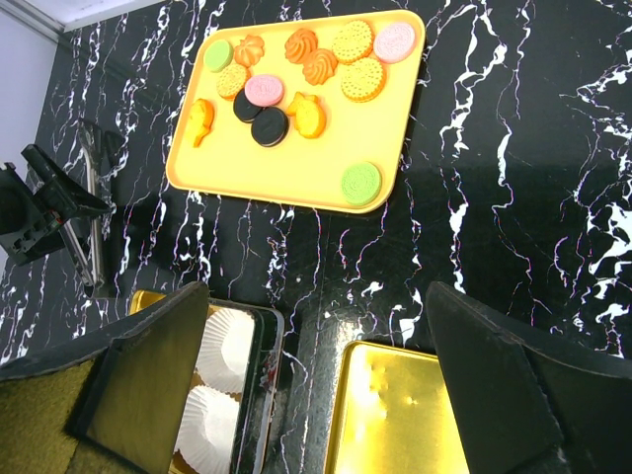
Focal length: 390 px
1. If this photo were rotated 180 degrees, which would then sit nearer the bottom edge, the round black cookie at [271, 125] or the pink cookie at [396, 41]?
the pink cookie
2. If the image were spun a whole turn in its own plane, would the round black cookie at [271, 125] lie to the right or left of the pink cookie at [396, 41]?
left
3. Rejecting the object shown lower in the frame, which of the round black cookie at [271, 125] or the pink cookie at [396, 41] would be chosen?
the pink cookie
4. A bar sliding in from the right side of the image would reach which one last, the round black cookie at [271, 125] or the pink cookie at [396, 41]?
the round black cookie
